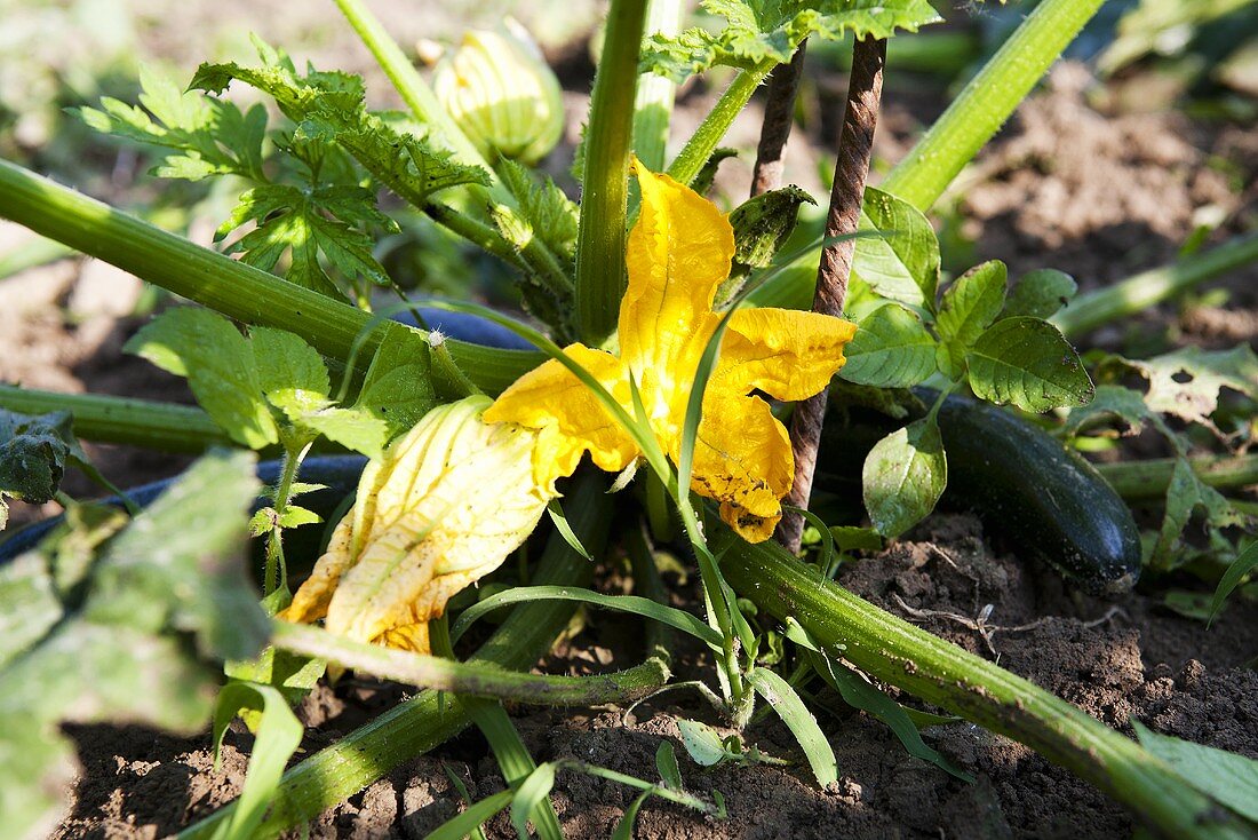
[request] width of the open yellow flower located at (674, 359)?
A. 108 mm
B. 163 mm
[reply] A
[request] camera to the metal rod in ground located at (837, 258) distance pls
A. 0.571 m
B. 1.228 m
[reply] A
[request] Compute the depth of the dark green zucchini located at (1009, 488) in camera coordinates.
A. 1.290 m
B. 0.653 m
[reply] B
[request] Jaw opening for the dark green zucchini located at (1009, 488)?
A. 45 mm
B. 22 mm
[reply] A
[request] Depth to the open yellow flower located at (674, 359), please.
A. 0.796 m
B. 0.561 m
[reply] B
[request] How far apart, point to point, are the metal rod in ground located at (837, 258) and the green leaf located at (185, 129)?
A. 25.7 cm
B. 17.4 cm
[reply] A
